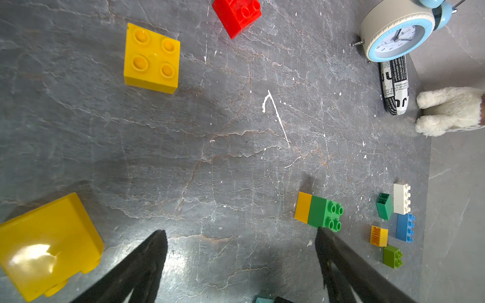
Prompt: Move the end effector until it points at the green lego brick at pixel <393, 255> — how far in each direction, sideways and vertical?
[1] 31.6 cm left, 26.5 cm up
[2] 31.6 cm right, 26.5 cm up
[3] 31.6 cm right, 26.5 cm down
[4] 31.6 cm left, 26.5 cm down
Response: [3] 31.6 cm right, 26.5 cm down

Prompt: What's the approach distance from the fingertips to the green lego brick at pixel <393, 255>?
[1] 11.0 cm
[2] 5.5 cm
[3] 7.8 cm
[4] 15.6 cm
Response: [4] 15.6 cm

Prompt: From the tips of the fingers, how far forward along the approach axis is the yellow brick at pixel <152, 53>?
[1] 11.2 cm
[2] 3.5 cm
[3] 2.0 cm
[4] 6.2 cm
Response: [4] 6.2 cm

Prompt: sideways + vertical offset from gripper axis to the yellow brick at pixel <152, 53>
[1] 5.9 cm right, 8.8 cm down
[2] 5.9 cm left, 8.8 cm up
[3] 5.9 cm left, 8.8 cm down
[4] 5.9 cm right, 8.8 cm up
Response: [2] 5.9 cm left, 8.8 cm up

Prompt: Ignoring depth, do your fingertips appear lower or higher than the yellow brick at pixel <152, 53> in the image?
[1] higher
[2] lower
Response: [2] lower

